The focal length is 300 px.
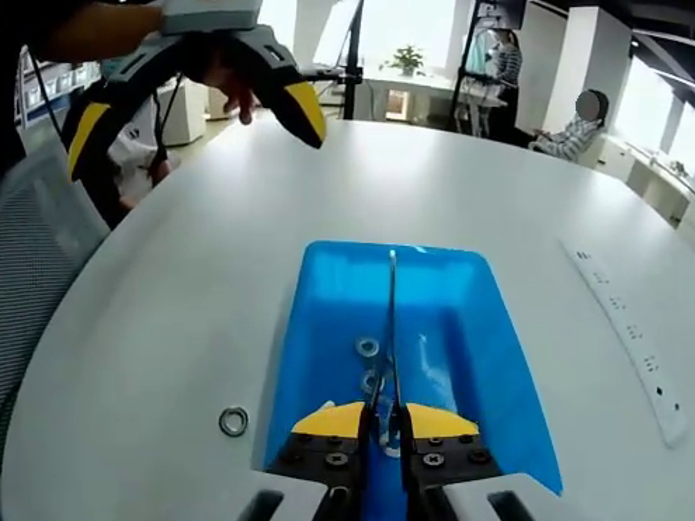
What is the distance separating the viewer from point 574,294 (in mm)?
234

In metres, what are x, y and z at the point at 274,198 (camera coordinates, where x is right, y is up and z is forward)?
(-0.089, 0.074, 0.345)

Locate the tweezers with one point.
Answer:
(392, 311)

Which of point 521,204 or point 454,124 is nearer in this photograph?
point 521,204

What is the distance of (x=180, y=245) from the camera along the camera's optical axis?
272 mm

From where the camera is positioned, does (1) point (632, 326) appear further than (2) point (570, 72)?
No

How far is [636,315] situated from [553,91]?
14.305 feet

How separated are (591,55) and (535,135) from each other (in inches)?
95.15

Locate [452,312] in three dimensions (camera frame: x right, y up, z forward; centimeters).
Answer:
(7.8, -3.9, 20.8)

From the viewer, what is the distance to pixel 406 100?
3079mm

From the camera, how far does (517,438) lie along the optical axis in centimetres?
10.8

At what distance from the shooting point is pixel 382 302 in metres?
0.214

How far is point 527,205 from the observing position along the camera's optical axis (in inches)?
14.80

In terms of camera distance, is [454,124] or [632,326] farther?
[454,124]

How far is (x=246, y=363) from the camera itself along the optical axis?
0.178 metres

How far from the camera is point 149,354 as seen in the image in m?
0.174

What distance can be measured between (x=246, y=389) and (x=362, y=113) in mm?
2491

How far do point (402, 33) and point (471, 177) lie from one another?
3.646 metres
